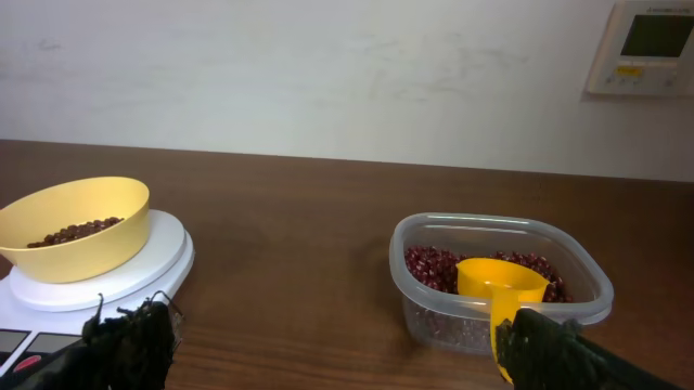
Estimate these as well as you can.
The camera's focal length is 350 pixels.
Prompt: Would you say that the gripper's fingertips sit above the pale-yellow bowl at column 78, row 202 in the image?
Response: No.

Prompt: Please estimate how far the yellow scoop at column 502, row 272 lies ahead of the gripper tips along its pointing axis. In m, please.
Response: Approx. 0.173 m.

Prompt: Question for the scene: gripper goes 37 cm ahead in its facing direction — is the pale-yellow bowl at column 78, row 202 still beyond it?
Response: No.

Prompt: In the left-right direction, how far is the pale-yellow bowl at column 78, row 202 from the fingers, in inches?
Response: Left: 10.6 in.

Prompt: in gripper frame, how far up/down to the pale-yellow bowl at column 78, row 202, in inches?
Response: Down: 3.2 in.

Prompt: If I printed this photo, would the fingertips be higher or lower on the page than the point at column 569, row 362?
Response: Higher.

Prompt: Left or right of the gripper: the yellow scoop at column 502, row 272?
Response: Right.

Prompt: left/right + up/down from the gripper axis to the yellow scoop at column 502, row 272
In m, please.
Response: Right: 0.134 m; down: 0.113 m.

